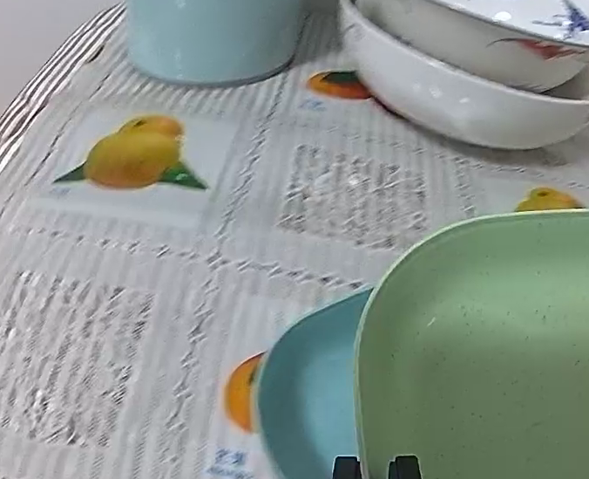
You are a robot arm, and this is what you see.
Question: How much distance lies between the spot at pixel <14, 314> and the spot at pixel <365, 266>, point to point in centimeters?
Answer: approx. 16.9 centimetres

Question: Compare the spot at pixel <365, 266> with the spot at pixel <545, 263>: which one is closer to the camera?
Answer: the spot at pixel <545, 263>

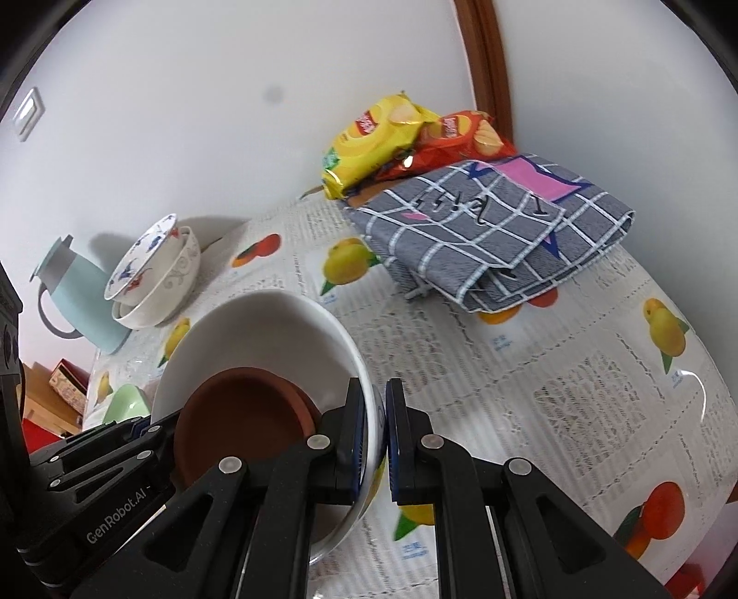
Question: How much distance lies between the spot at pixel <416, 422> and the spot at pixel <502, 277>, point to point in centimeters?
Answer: approx. 17.0 centimetres

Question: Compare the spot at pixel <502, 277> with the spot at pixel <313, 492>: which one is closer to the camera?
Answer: the spot at pixel <313, 492>

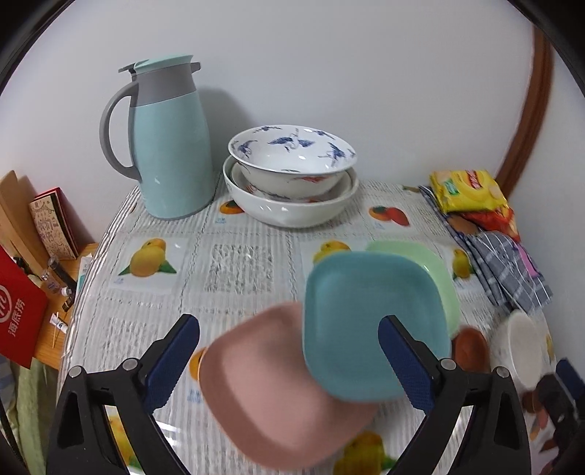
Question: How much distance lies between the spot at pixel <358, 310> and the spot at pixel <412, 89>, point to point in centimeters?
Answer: approx. 42.7 centimetres

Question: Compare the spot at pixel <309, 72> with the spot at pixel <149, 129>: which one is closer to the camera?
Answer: the spot at pixel <149, 129>

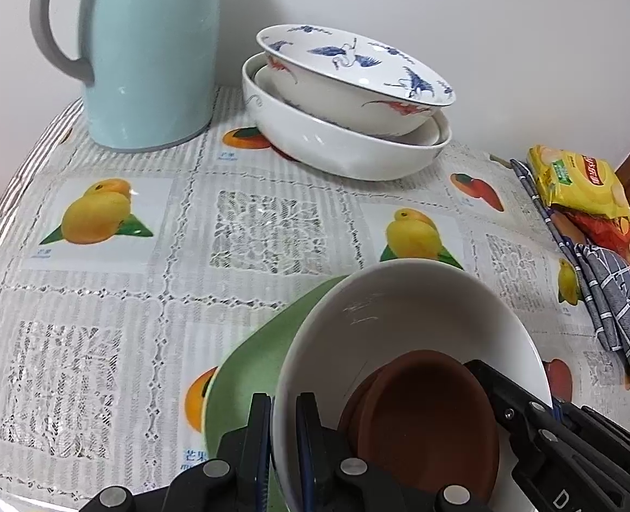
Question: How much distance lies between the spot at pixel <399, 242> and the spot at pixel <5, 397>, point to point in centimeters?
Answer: approx. 29.2 centimetres

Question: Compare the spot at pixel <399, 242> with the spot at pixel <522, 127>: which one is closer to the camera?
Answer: the spot at pixel <399, 242>

